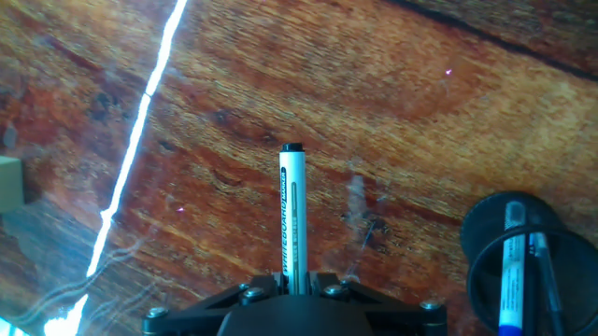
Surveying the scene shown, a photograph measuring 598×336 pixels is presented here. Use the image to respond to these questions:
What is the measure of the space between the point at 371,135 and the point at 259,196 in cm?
13.3

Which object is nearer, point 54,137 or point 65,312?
point 54,137

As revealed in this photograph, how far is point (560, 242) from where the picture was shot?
1.087 ft

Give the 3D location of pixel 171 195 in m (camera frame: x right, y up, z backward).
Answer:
(-0.145, -0.035, -0.469)

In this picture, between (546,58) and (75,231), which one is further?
(75,231)

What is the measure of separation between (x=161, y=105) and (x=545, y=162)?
371 millimetres

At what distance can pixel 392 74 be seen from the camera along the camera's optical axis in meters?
0.38

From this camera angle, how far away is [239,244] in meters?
0.46

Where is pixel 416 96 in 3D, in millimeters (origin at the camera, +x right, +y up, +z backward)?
(102, 60, -377)

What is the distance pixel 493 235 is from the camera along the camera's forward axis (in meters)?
0.34

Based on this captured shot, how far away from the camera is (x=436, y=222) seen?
396 millimetres

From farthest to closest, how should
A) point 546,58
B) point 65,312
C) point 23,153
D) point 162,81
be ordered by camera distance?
point 65,312
point 23,153
point 162,81
point 546,58

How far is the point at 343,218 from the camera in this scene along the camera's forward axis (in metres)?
0.42

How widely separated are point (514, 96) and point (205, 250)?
346 mm

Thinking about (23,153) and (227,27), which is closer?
(227,27)

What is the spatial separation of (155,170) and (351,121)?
22.5 centimetres

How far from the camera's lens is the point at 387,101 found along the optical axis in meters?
0.39

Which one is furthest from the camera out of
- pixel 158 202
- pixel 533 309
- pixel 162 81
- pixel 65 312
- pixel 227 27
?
pixel 65 312

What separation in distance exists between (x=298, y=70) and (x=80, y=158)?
0.920ft

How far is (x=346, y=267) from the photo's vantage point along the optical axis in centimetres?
43.1

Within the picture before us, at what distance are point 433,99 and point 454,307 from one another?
0.20 meters

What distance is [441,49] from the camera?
1.193 feet

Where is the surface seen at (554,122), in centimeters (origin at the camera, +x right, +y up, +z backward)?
(21.0, 3.4, -35.2)
